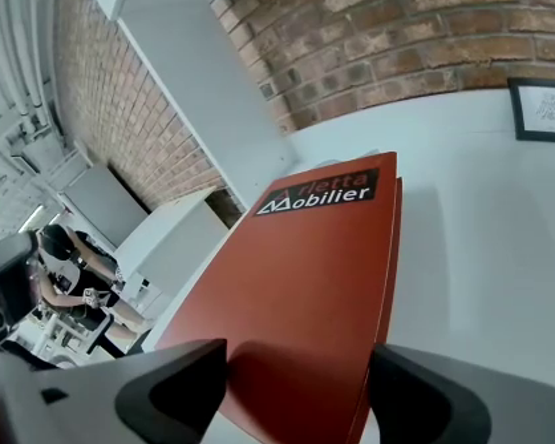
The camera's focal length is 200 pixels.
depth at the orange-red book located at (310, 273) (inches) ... 4
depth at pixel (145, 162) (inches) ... 54
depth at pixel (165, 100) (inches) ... 32
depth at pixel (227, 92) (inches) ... 17
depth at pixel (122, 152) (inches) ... 57
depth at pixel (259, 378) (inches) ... 3
